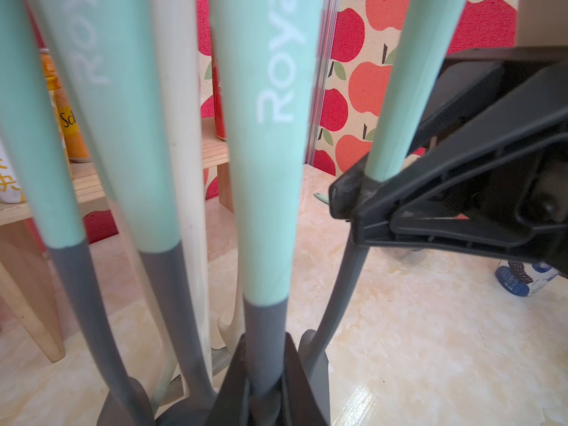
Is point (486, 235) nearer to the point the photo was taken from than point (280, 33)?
No

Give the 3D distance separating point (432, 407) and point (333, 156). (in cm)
70 centimeters

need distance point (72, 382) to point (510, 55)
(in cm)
47 centimeters

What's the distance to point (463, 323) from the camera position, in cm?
42 centimeters

